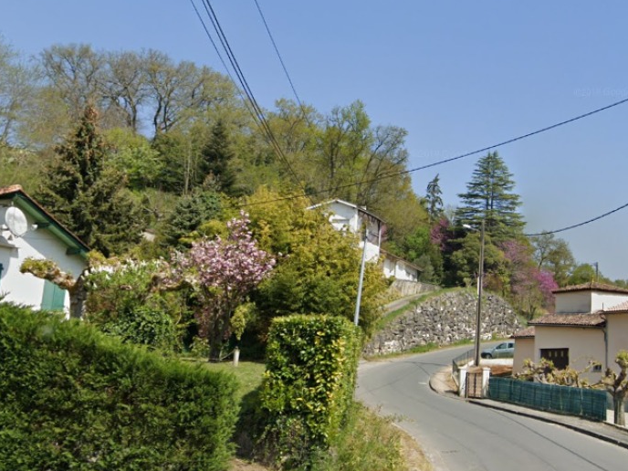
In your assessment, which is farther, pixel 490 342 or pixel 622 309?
pixel 490 342

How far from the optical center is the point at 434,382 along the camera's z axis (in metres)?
34.1

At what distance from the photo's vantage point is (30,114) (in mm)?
42924

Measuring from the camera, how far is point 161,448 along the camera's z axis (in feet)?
28.1

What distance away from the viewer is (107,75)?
59.1 m

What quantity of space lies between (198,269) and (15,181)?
18.3 metres

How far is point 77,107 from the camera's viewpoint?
54310 millimetres

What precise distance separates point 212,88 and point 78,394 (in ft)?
179

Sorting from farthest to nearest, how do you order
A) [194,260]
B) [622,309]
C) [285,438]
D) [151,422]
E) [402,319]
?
1. [402,319]
2. [622,309]
3. [194,260]
4. [285,438]
5. [151,422]

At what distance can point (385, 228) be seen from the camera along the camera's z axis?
64.9m

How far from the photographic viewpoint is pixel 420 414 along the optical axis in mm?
21751

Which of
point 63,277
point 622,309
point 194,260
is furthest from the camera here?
point 622,309

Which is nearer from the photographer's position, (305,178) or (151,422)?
(151,422)

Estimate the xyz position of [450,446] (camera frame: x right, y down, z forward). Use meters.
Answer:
(3.36, 5.22, 15.90)

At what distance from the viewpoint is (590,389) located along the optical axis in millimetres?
22891

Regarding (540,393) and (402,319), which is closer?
(540,393)

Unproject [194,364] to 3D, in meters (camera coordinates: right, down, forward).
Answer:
(-1.62, 1.80, 9.44)

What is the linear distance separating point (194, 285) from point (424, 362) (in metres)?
23.3

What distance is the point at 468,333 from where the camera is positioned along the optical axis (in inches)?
2231

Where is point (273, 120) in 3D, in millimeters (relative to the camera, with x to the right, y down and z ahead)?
(-3642, -10665, 62231)

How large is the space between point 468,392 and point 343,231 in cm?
983

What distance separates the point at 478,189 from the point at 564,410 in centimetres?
5223

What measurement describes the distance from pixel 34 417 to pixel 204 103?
54686 millimetres
